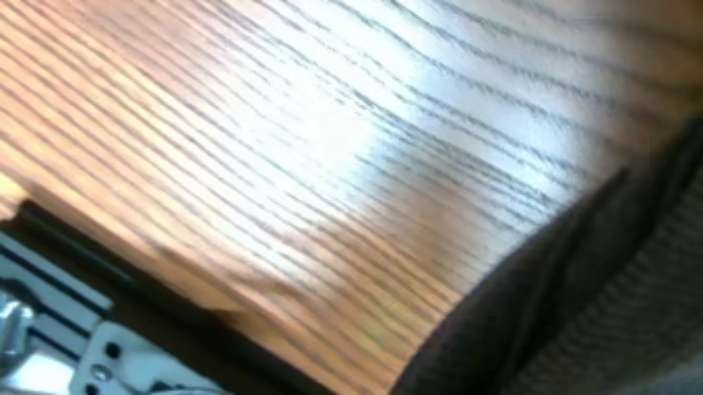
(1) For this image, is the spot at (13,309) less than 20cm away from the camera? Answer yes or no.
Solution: no
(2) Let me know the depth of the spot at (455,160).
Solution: 19.5cm
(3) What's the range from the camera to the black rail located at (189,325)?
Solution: 25.6cm
